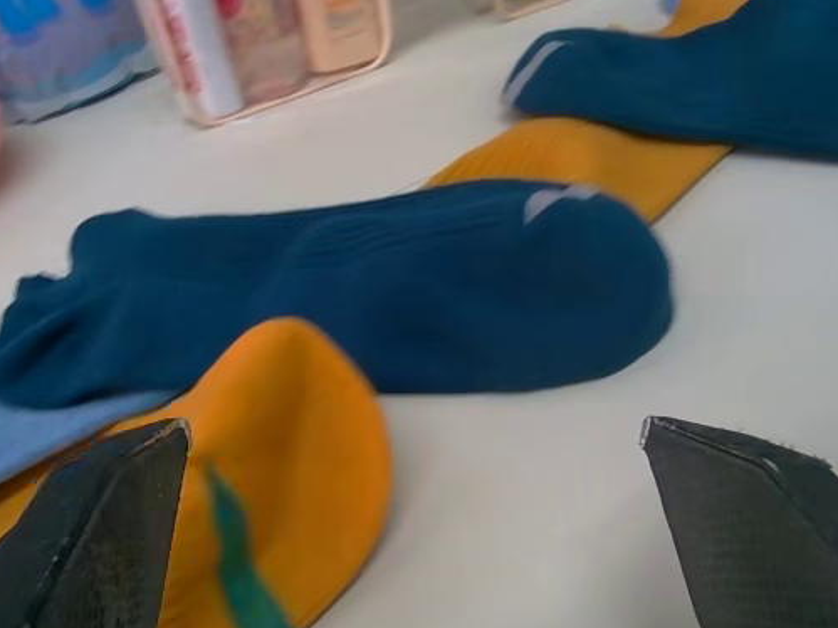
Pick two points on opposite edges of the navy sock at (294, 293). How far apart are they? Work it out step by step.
Physical span ≈ 19.8 cm
Edge pixels: (15, 303), (667, 280)
Span in the image = sqrt((667 - 15)^2 + (303 - 280)^2) = 652 px
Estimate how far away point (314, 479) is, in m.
0.139
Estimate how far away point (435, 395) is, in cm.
16.6
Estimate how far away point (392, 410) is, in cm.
16.6
